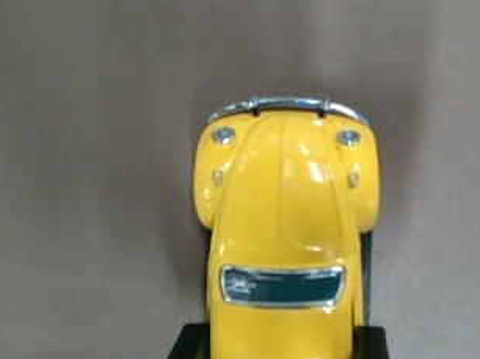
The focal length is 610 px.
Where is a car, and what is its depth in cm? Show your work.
Location: (280, 303)
Endpoints: (207, 290), (367, 290)
Size in the image = 367 - 207 = 160 px
Actual size: about 3.8 cm
Depth = focal length * actual size / size in the image = 610 * 3.8 / 160 = 14.5 cm
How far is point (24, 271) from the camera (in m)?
0.168
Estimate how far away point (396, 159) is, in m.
0.167
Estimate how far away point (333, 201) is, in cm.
13.8
